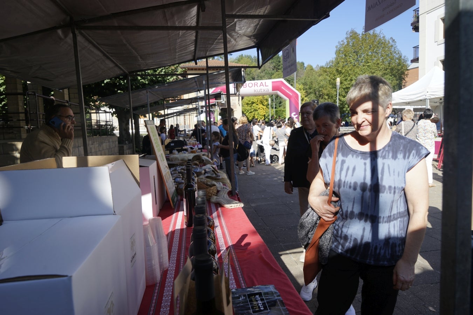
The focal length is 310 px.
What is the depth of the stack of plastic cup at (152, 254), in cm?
141.6
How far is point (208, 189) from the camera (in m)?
3.131
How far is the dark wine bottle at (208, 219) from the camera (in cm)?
132.7
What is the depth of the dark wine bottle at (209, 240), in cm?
79.2
